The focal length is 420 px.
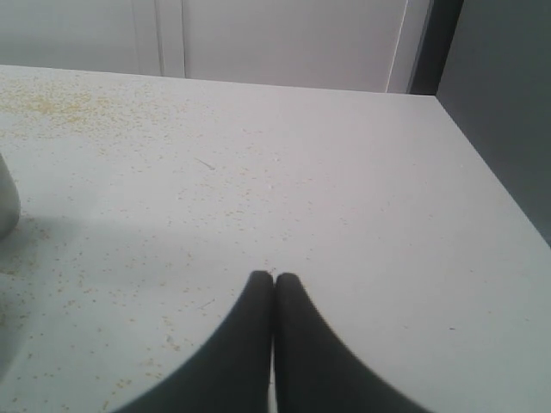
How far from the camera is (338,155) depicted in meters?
0.534

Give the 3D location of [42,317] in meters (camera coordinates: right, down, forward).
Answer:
(-0.174, 0.096, 0.321)

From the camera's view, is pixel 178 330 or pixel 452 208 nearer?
pixel 178 330

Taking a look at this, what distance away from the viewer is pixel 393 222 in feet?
1.413

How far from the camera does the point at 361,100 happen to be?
679mm

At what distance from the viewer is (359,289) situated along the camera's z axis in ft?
1.173

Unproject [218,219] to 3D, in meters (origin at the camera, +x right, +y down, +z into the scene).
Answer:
(-0.057, 0.030, 0.424)

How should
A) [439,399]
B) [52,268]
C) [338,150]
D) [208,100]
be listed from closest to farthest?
[439,399], [52,268], [338,150], [208,100]

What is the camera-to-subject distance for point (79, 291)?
34.4 centimetres

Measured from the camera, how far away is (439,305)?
1.142ft

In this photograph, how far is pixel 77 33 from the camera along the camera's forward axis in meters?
1.072

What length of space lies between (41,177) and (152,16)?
2.301ft

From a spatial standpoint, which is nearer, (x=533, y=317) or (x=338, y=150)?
(x=533, y=317)

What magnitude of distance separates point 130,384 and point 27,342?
8.6 cm

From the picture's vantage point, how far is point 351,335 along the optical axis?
1.053 ft

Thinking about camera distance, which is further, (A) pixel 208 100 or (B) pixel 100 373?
(A) pixel 208 100

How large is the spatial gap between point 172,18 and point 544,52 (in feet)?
2.597

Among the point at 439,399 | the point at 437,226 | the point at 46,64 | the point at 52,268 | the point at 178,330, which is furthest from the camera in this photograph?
the point at 46,64

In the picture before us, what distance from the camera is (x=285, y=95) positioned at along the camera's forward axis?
678 mm

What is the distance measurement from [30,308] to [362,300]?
259 millimetres

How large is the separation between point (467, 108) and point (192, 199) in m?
0.738

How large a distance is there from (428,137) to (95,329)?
0.471 m

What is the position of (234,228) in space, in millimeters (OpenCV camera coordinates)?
(-39, 38, 415)
